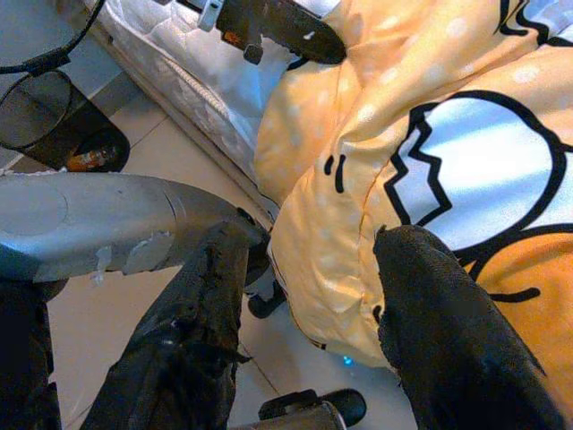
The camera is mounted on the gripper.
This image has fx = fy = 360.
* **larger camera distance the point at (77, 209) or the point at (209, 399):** point at (77, 209)
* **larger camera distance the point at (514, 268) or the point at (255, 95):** point at (255, 95)
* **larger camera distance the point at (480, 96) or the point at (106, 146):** point at (106, 146)
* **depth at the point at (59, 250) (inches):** 10.3
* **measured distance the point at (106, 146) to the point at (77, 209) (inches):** 37.7
